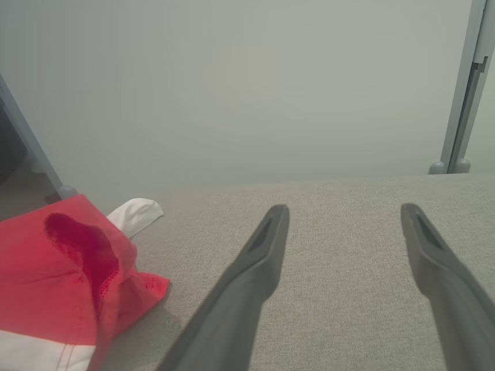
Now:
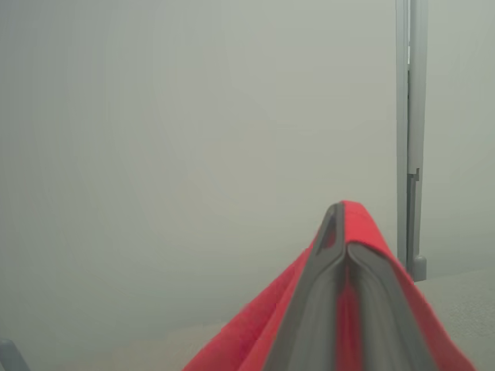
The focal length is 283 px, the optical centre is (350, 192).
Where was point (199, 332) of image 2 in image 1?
[249, 185]
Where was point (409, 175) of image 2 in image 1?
[474, 64]
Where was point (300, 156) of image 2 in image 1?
[356, 24]
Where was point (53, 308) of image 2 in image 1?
[111, 162]
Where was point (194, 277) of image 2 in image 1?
[239, 147]
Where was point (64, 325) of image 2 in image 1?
[122, 179]
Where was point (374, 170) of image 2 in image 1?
[435, 52]
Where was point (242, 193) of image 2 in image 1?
[290, 62]
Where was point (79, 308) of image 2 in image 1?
[135, 164]
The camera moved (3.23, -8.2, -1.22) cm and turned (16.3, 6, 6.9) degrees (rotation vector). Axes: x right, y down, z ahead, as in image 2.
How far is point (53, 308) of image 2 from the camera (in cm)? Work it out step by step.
Match in image 1: (111, 162)
Lens distortion: too large to triangulate
Estimated depth ≈ 59.2 cm
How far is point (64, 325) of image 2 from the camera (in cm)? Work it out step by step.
Match in image 1: (122, 179)
Lens distortion: too large to triangulate
Estimated depth ≈ 60.8 cm
